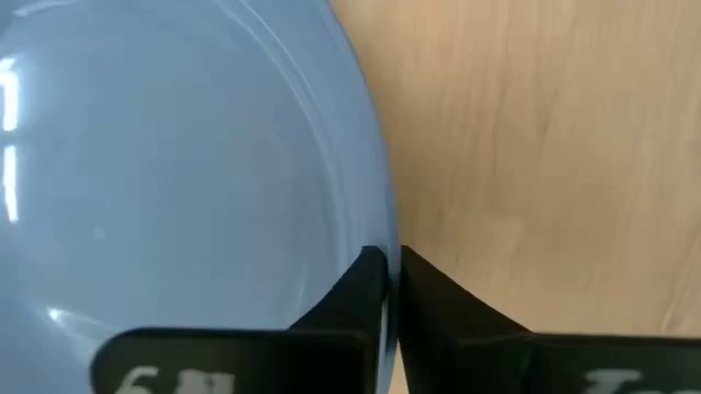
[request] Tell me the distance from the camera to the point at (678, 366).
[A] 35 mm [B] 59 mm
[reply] [A] 35 mm
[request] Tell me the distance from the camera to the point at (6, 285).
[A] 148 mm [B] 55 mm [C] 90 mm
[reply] [A] 148 mm
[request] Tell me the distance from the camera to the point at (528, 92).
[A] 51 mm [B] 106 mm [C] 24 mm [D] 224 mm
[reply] [B] 106 mm
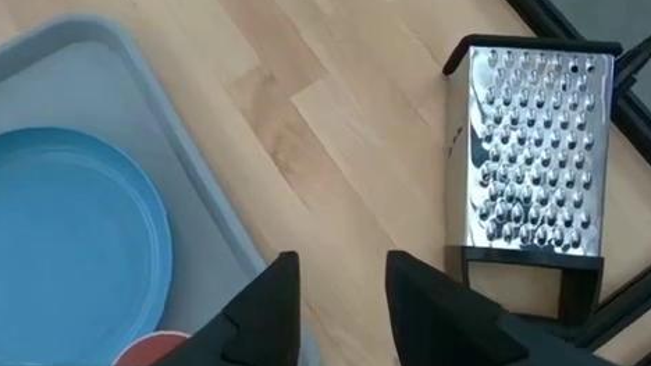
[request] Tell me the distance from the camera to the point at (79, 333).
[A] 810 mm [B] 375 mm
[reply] [B] 375 mm
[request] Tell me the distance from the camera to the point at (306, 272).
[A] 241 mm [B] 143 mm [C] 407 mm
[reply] [C] 407 mm
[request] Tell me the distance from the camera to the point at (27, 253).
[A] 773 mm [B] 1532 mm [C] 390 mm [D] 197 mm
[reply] [C] 390 mm
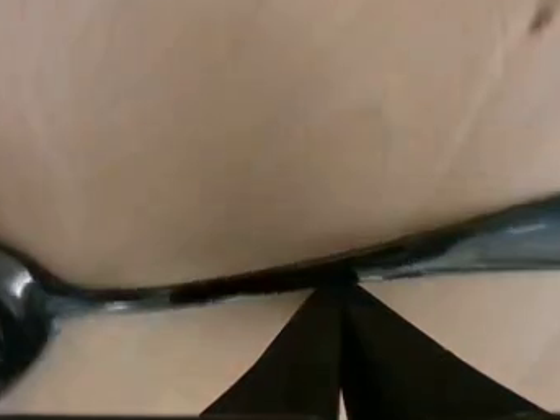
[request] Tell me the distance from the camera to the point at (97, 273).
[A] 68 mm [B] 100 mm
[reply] [B] 100 mm
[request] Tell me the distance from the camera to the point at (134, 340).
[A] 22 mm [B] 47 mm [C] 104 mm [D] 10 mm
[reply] [C] 104 mm
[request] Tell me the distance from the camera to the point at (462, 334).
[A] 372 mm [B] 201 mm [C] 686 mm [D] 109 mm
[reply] [D] 109 mm
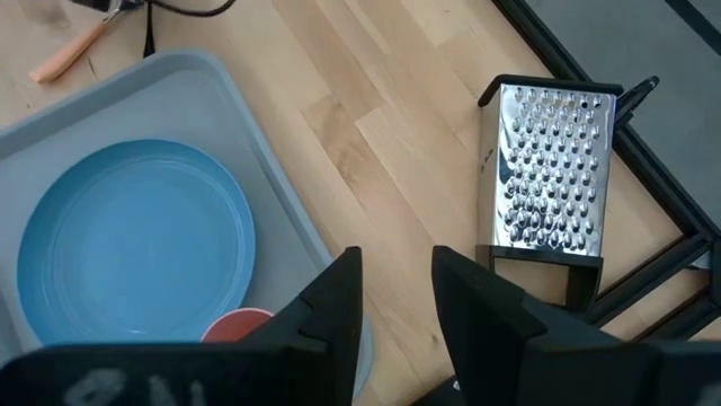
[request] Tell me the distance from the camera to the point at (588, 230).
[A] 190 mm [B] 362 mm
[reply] [B] 362 mm
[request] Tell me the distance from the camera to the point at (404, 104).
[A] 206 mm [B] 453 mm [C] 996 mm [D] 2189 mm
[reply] [B] 453 mm
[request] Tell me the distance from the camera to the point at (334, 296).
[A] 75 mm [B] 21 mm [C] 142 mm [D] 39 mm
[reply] [A] 75 mm
